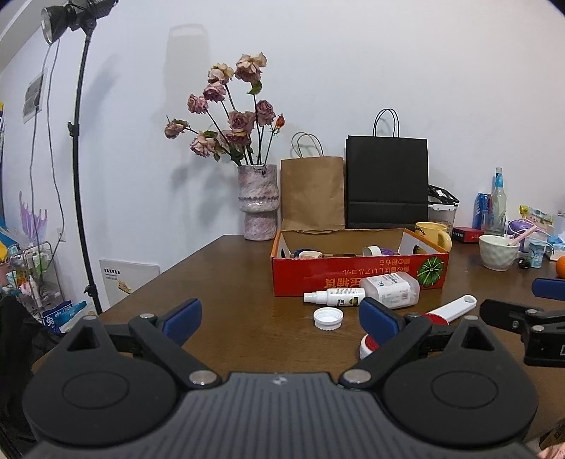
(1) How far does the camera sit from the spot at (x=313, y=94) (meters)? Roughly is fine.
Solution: About 0.80 m from the camera.
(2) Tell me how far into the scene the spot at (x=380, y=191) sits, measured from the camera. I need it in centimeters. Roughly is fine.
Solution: Close to 73 cm.
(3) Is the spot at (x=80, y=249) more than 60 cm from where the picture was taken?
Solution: yes
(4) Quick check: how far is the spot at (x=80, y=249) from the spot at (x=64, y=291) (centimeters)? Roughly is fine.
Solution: Just about 47 cm.
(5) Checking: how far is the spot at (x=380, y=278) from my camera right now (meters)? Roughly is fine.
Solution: The depth is 0.39 m.
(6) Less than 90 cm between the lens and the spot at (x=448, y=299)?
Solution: yes
